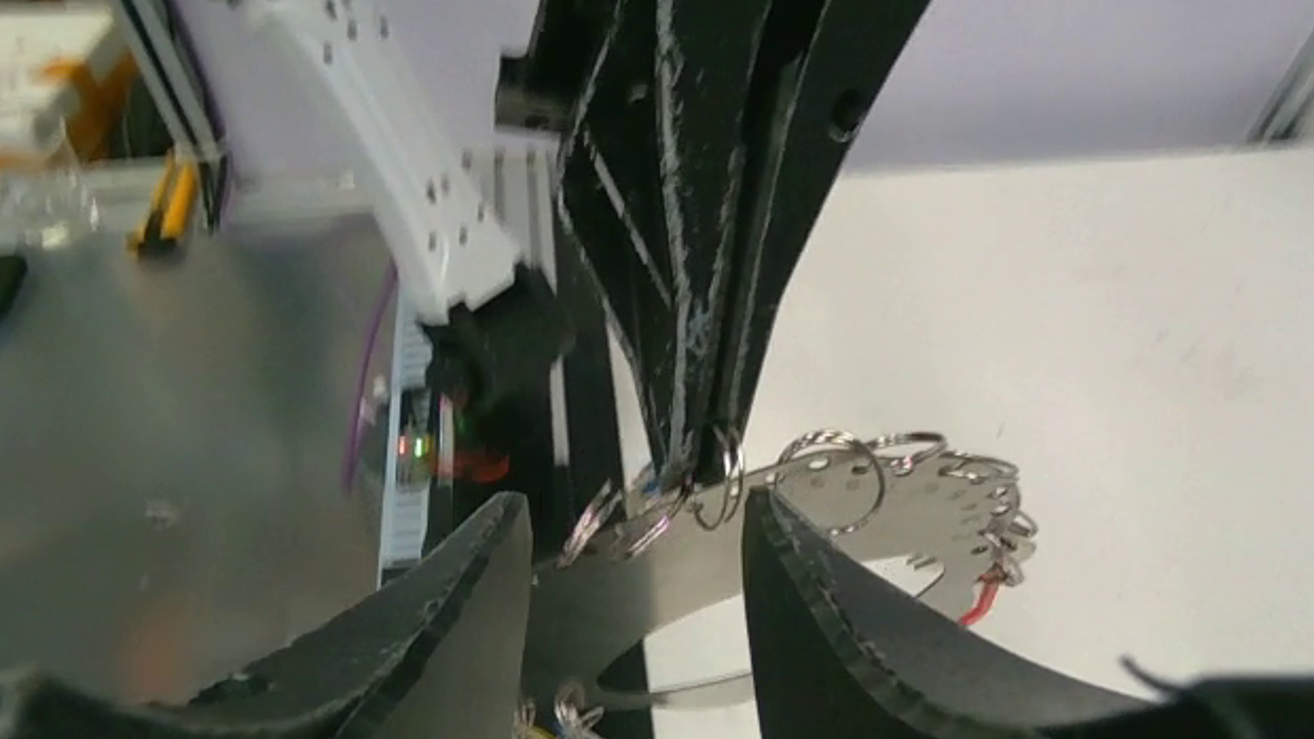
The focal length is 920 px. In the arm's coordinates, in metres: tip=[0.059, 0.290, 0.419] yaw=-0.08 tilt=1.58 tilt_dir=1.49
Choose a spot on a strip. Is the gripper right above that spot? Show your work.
Strip: pixel (887, 505)
Spot straight below the gripper: below the image
Gap right in the image ~ 0.056 m
Gap up in the image ~ 0.030 m
Image right, in the arm's axes = (cos(yaw), sin(yaw)) = (cos(-0.08), sin(-0.08)) = (0.997, -0.080)
Image up, in the arm's axes = (-sin(yaw), cos(yaw)) = (0.080, 0.997)
Move = gap right * image right + gap up * image up = 0.056 * (0.997, -0.080) + 0.030 * (0.080, 0.997) = (0.058, 0.025) m
Goal = tip + move = (0.059, 0.290) + (0.058, 0.025) = (0.117, 0.315) m
Length of the move = sqrt(0.058**2 + 0.025**2) = 0.063 m
Lined up (within 0.02 m)? 0.063 >= 0.02, so no
